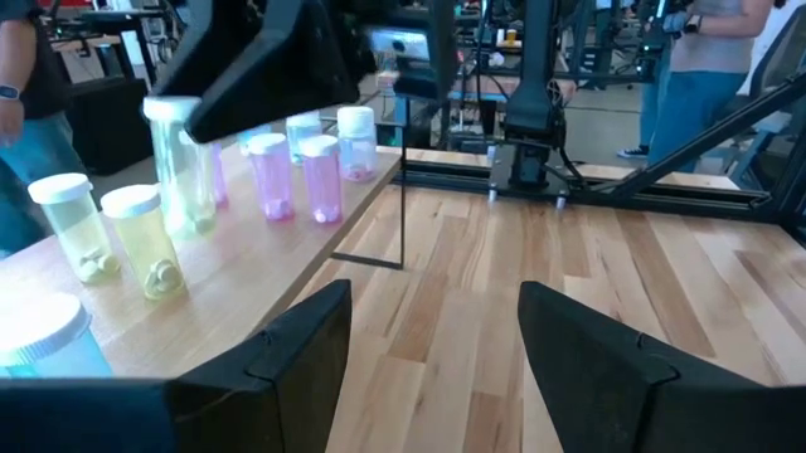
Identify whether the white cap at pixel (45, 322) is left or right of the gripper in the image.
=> left
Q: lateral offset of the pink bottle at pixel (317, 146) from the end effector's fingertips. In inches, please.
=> 3 in to the left
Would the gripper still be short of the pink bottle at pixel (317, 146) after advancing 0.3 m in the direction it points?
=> nope
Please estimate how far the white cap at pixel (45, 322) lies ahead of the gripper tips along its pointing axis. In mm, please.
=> 13 mm
